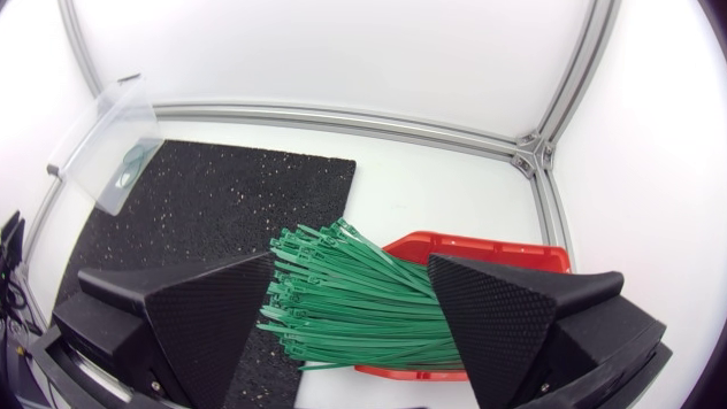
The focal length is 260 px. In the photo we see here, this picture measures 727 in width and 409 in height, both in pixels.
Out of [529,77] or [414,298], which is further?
[529,77]

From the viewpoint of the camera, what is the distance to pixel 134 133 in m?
0.38

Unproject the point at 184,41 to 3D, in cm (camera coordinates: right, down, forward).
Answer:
(-40.2, -36.3, 40.0)

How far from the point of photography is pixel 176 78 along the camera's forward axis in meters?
0.49

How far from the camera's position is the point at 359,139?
504 mm

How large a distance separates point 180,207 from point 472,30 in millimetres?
588

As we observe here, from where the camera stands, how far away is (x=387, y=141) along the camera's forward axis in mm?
503

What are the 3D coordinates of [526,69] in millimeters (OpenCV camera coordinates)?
(293, -234, 352)

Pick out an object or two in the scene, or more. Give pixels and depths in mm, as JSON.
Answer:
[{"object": "red box", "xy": [480, 247], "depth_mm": 248}]

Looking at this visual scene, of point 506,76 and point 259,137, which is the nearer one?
point 506,76

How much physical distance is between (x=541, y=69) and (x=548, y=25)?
0.289 ft

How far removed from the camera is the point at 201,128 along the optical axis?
52.5cm

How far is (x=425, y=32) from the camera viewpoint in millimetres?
353

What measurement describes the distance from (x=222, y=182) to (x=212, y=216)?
0.240 ft

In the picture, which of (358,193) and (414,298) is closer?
(414,298)

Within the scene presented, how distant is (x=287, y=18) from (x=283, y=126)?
231mm

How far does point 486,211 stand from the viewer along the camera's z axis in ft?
1.36

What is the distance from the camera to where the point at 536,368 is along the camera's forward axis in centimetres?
4.1
